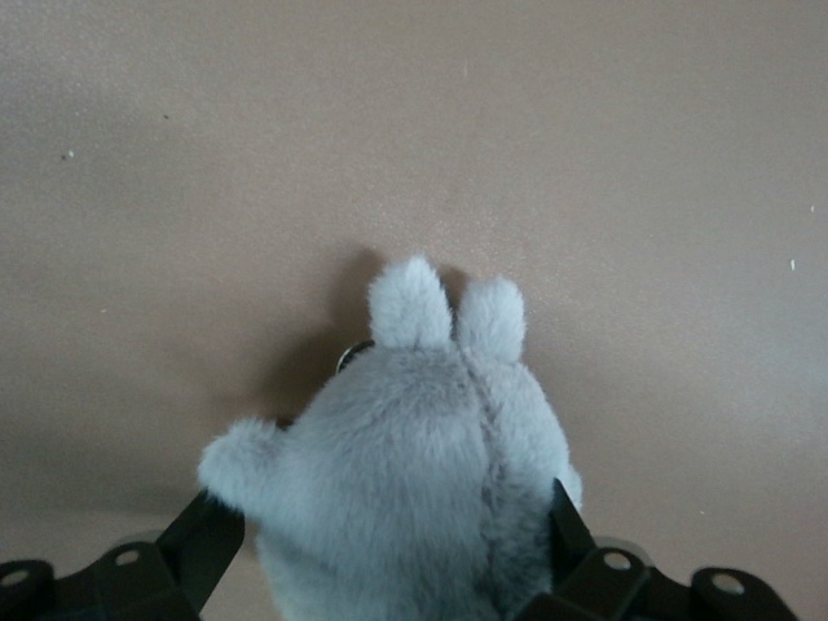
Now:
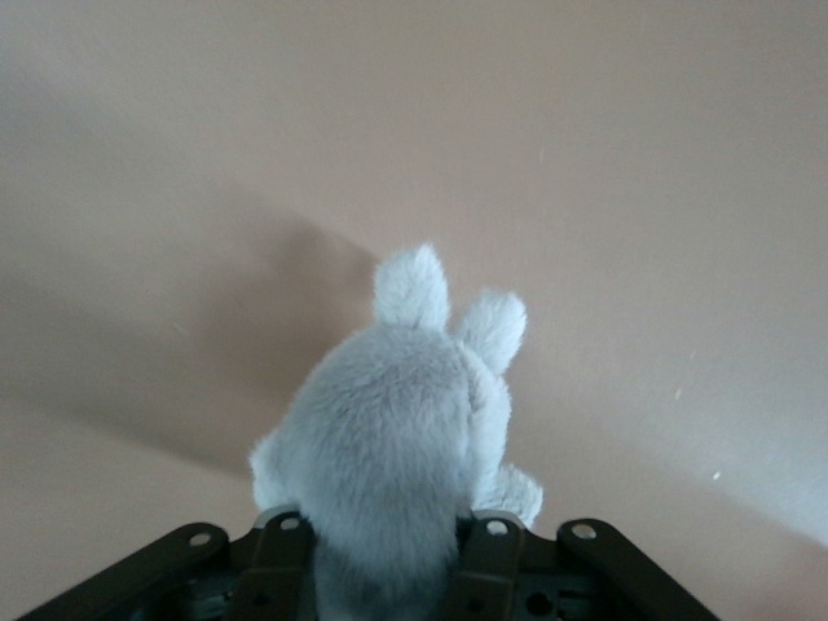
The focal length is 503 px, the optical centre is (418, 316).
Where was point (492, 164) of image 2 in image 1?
out of view
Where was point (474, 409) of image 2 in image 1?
moved
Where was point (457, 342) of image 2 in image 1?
moved
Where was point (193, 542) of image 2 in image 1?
on the gripper
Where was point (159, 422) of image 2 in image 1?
[42, 301]
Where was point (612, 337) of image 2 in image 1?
[711, 176]
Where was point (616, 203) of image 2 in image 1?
out of view
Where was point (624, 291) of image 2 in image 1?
[726, 107]
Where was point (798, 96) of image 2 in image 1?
out of view
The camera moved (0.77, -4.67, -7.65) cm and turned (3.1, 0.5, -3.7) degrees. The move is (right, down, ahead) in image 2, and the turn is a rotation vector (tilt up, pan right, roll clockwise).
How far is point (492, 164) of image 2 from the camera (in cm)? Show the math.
Same point in image 1: out of view, so can't triangulate
Depth by eye ≈ 23.1 cm
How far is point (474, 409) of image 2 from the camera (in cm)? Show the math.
Same point in image 1: it moved, so can't triangulate
Depth by eye ≈ 12.1 cm
